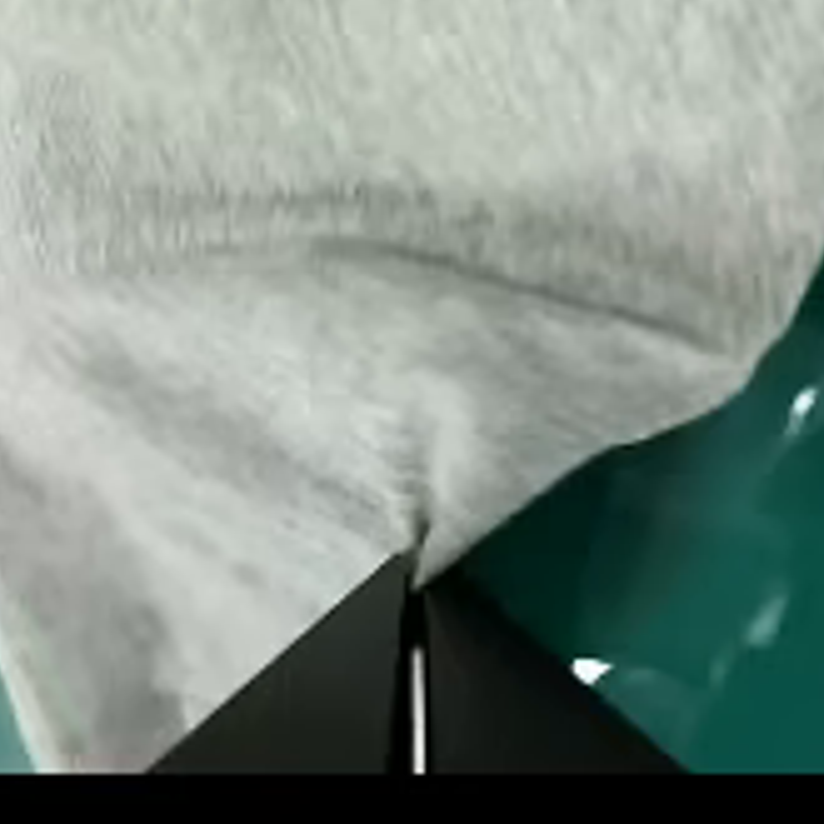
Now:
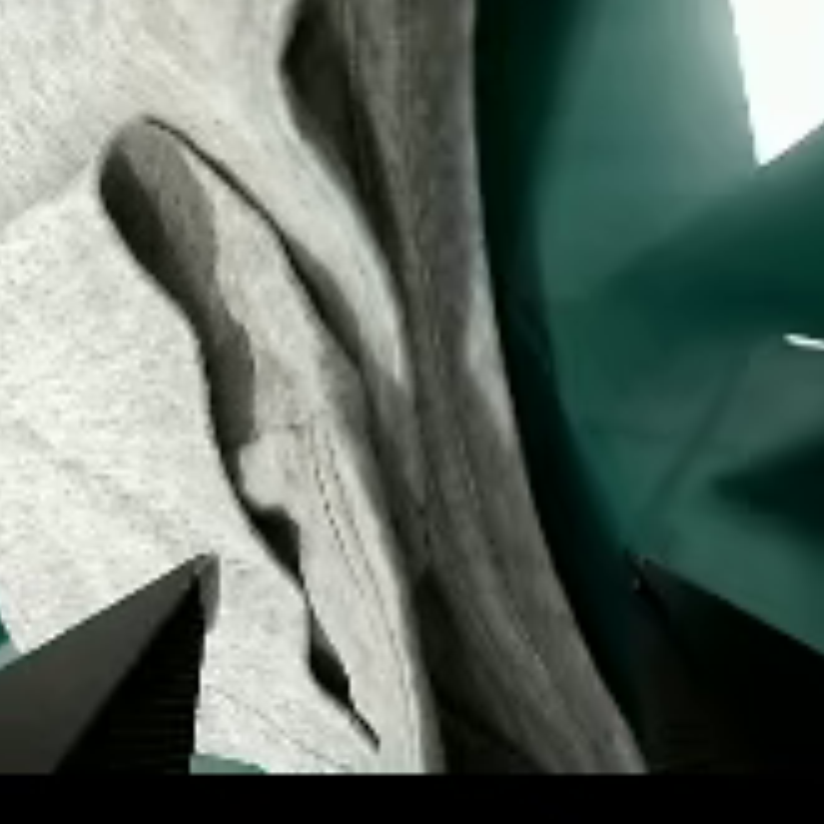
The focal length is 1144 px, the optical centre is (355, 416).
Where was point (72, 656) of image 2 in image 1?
on the gripper
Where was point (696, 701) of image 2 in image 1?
on the gripper
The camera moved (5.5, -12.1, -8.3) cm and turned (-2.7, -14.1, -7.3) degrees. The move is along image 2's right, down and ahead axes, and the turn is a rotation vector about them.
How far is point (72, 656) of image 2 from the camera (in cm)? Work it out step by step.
Match in image 1: it moves with the camera, so can't triangulate
Estimated depth ~ 13.0 cm
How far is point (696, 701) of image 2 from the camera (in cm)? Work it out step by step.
Match in image 1: it moves with the camera, so can't triangulate
Estimated depth ~ 13.4 cm
